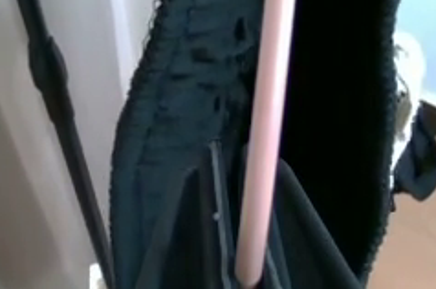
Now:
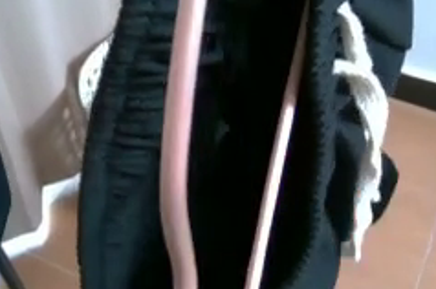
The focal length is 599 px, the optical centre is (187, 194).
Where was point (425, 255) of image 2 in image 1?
out of view
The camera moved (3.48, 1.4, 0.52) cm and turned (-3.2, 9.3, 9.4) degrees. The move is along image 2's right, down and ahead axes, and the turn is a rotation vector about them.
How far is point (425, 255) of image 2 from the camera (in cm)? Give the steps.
In image 1: out of view, so can't triangulate
Depth ≈ 133.2 cm
